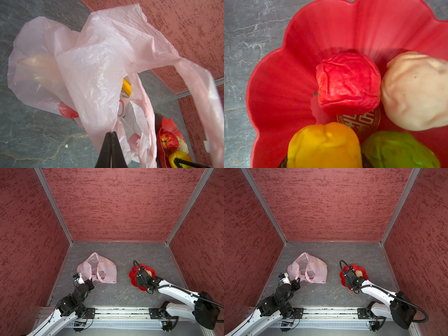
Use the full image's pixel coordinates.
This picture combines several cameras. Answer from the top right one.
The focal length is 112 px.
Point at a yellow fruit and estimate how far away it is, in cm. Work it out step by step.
Position in the image: (324, 146)
Opposite edges: (287, 160), (361, 160)
Span in the image = 361 − 287 = 74 px
Physical span ≈ 4.9 cm
Depth = focal length × physical span ÷ span in the image = 112 × 4.9 ÷ 74 = 7.4 cm
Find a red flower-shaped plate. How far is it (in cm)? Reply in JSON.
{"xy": [283, 89], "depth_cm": 13.4}
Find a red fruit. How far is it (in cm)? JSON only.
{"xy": [348, 84], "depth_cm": 9.8}
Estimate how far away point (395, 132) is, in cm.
11.2
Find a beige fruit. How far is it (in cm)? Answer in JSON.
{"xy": [424, 91], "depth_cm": 9.2}
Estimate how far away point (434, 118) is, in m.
0.09
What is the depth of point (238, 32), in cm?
17.8
